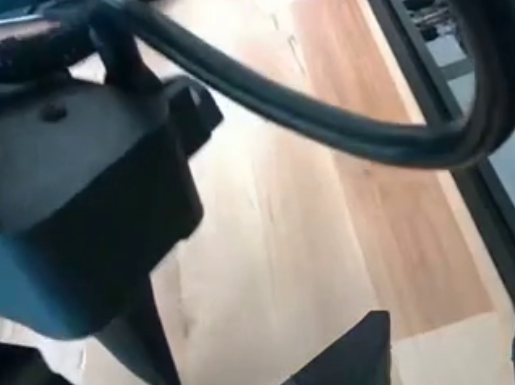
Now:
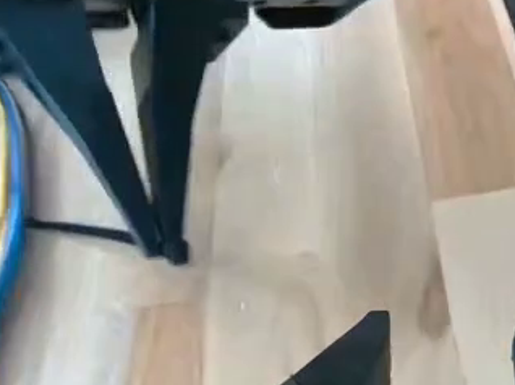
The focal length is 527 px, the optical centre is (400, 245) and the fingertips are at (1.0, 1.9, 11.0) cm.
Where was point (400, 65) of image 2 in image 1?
[342, 205]
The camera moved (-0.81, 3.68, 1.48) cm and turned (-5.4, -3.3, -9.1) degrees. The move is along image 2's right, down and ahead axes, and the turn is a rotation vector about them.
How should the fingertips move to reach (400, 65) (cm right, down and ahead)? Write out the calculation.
Same point in image 1: (342, 205)
Lens distortion: small
Without the rotation = (342, 205) rotated by (5.4, 3.3, 9.1) degrees = (383, 149)
Disparity in y = 149 - 65 = 84 px
Pixels from centre = 149 - 245 = -96 px
Depth = (focal length * move down - pixels from centre * move ahead) / disparity = (527 * 3.68 - (-96) * 1.48) / 84 = (1939.36 - (-142.08)) / 84 = 2081.44 / 84 = 24.8 cm
Right of the camera = (x - centre x) * depth / focal length = (400 - 400) * 24.8 / 527 = 0.0 cm
Down from the camera = (y - centre y) * depth / focal length = (65 - 245) * 24.8 / 527 = -8.5 cm
Offset = (right, down, depth) - fingertips = (0.0, -8.5, 24.8) - (1.0, 1.9, 11.0) = (-1.0, -10.4, 13.8) cm
Is that point where the fingertips would close? no
